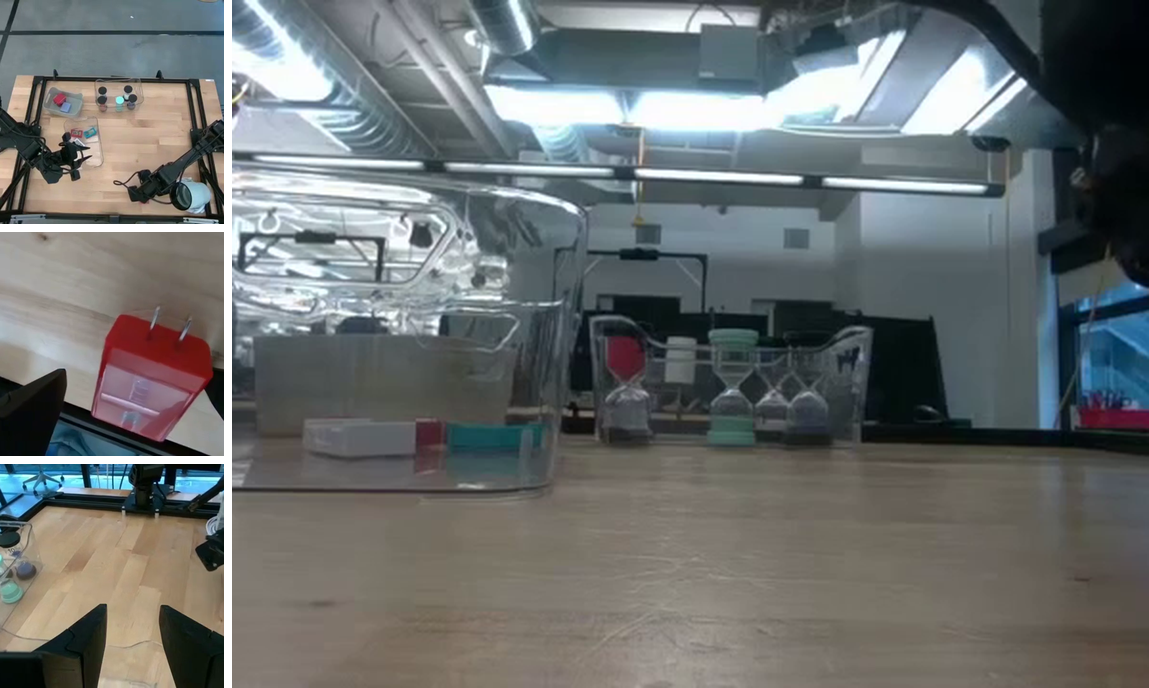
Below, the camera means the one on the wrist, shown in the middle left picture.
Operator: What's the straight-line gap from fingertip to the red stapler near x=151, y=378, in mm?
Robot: Distance is 25 mm.
